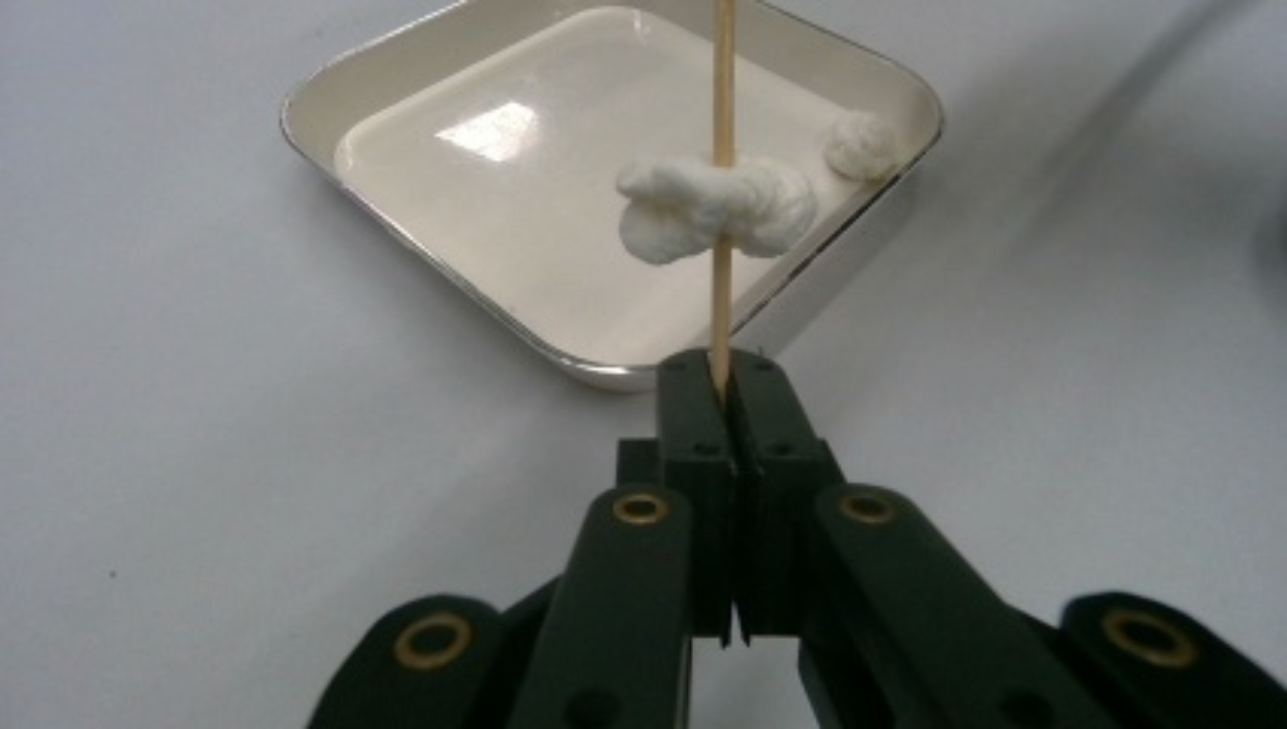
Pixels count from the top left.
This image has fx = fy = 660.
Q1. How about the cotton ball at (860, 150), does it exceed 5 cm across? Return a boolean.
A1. False

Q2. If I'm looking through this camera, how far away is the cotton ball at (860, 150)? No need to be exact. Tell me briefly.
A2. 19 cm or so.

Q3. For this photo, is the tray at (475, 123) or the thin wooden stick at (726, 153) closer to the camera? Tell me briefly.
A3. The closer one is the thin wooden stick.

